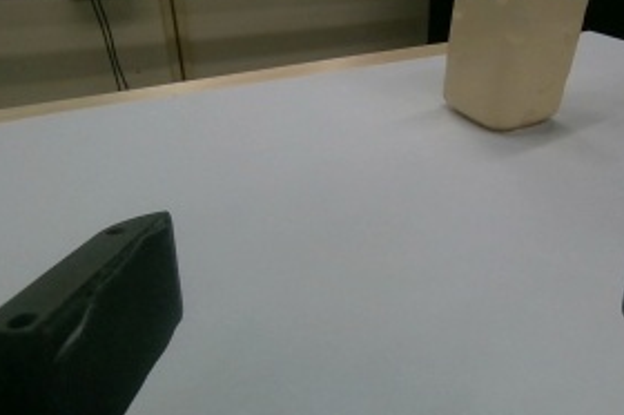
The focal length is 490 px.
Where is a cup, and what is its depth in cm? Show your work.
Pixel: (513, 50)
Opposite edges: (448, 39), (571, 63)
Span in pixels = √((571 − 448)² + (63 − 39)²) = 125 px
Real span ≈ 9.8 cm
Distance = focal length × real span ÷ span in pixels = 490 × 9.8 ÷ 125 = 38.4 cm
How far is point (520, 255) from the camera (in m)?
0.263
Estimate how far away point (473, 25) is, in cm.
37.1
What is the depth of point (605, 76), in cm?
52.8
